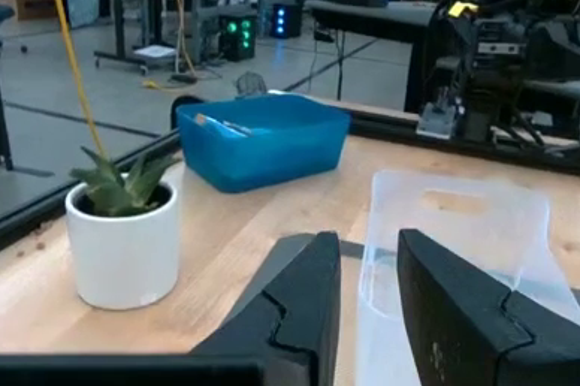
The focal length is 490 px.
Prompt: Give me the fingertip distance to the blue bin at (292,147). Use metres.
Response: 0.448

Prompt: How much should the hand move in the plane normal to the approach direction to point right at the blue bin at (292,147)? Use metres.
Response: left by 0.045 and down by 0.120

